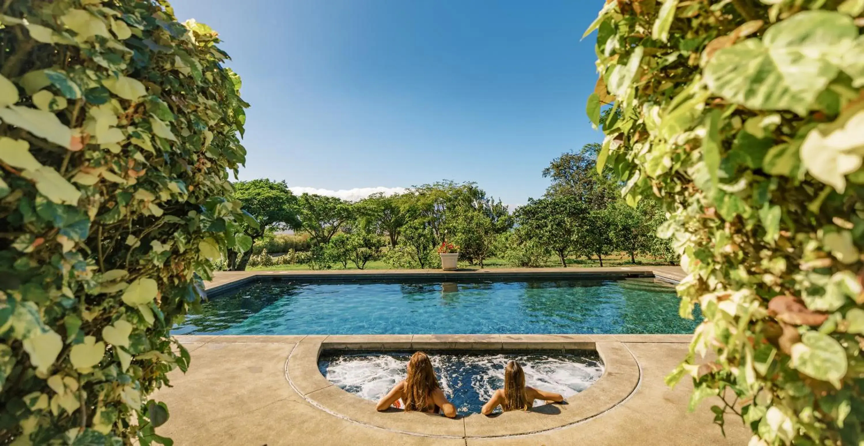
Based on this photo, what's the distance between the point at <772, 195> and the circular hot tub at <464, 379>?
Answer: Estimated: 3.41m.
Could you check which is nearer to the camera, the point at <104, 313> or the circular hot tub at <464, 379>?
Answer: Should be the point at <104, 313>.
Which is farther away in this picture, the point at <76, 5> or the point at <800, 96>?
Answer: The more distant is the point at <76, 5>.
